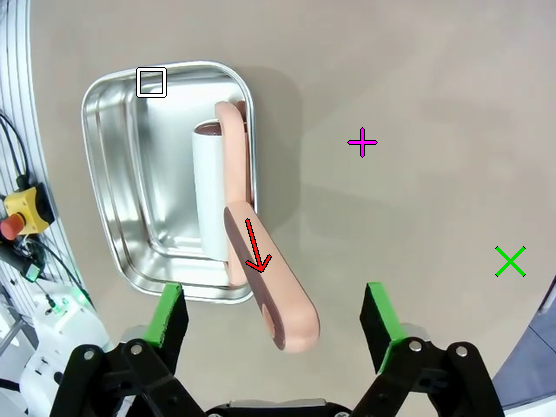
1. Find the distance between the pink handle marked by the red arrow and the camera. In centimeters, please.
14.5 centimeters
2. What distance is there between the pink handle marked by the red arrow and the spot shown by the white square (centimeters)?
18.0 centimeters
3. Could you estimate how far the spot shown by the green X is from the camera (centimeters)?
27.4 centimeters
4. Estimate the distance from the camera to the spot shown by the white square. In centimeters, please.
22.3 centimeters
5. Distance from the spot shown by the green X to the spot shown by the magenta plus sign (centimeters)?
21.8 centimeters
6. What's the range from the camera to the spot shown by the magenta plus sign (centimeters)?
23.8 centimeters
